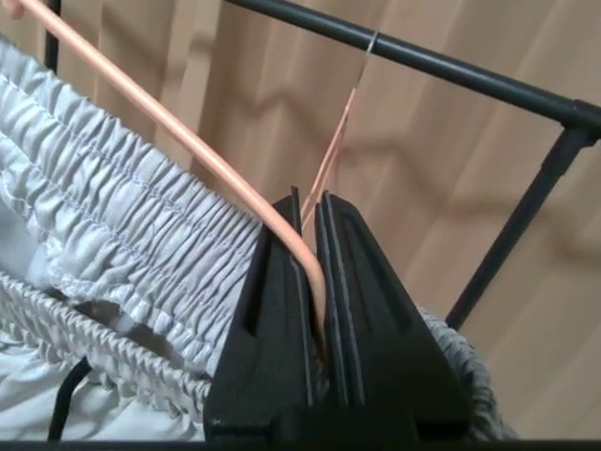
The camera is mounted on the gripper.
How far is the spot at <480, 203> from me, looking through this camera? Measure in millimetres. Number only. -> 631
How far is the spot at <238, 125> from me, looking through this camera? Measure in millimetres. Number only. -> 719
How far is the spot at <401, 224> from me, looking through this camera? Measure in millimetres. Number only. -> 711
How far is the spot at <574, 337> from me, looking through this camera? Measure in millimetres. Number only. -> 675
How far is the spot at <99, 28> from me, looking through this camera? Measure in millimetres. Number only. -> 736
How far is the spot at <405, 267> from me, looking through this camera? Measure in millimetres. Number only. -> 725
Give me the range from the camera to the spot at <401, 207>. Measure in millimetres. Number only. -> 703
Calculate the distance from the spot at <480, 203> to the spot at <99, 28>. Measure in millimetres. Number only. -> 744
